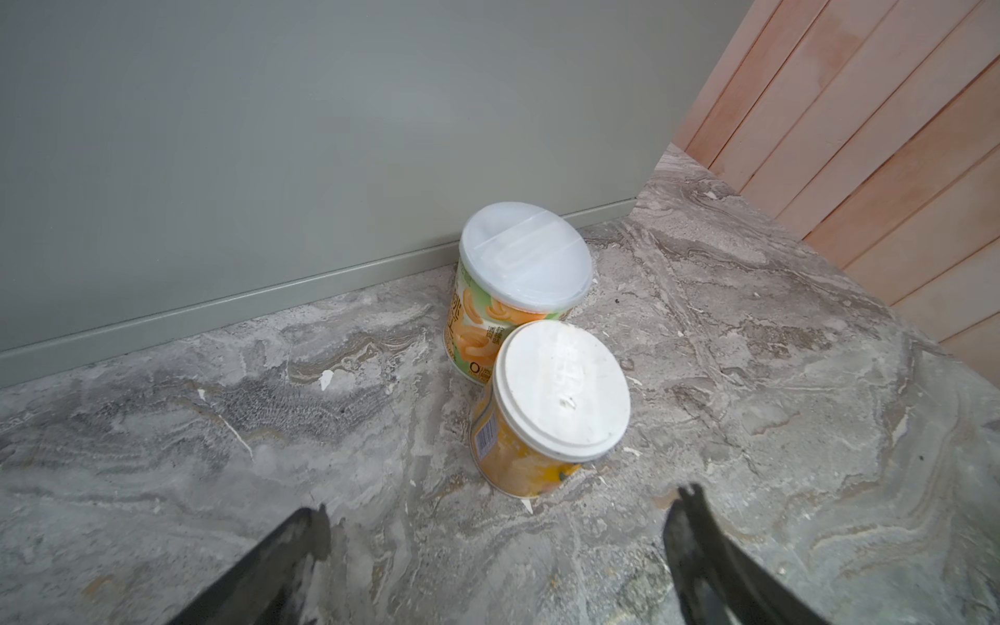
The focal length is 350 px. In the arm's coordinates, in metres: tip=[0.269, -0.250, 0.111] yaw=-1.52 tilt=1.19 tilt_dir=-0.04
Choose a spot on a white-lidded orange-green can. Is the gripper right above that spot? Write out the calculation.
White-lidded orange-green can: pixel (525, 267)
Where the gripper would land: (441, 579)
Gap right in the picture ≈ 0.024 m
Gap up in the picture ≈ 0.115 m
Picture right, in the arm's axes = (cos(yaw), sin(yaw)) = (cos(-1.52), sin(-1.52)) = (0.051, -0.999)
Picture up, in the arm's axes = (-sin(yaw), cos(yaw)) = (0.999, 0.051)
Move = gap right * picture right + gap up * picture up = 0.024 * (0.051, -0.999) + 0.115 * (0.999, 0.051) = (0.116, -0.018) m
Target = tip + move = (0.269, -0.250) + (0.116, -0.018) = (0.385, -0.268) m
Distance to move = sqrt(0.116^2 + (-0.018)^2) = 0.117 m
Lined up (within 0.02 m)? 0.117 >= 0.02, so no
